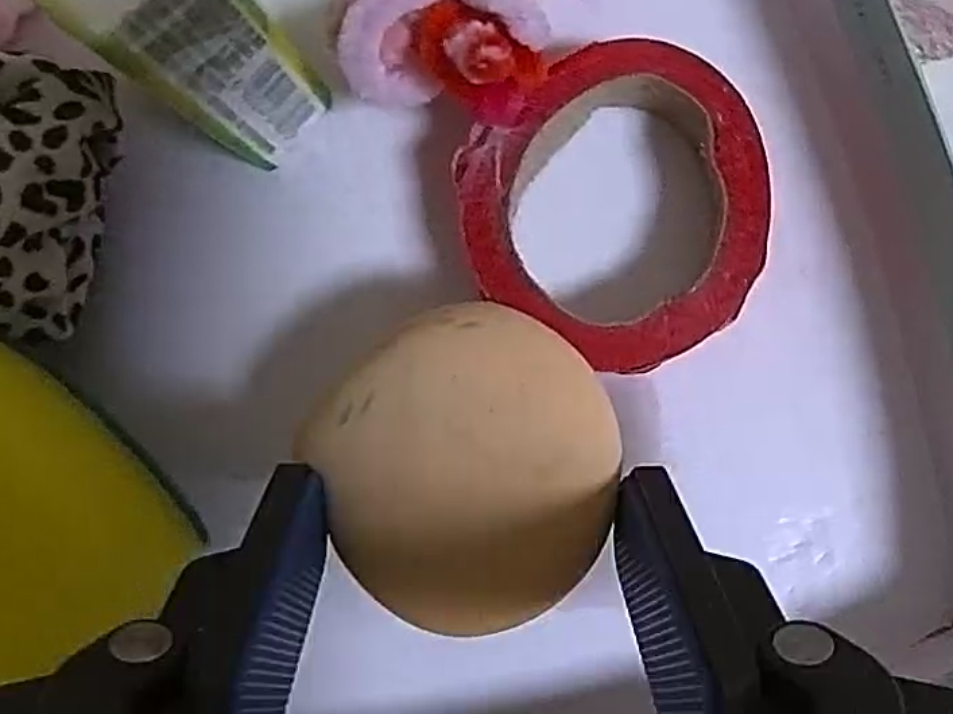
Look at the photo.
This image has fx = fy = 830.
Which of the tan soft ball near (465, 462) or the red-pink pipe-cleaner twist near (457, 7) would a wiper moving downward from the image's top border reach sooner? the red-pink pipe-cleaner twist
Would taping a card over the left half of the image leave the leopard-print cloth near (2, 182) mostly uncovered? no
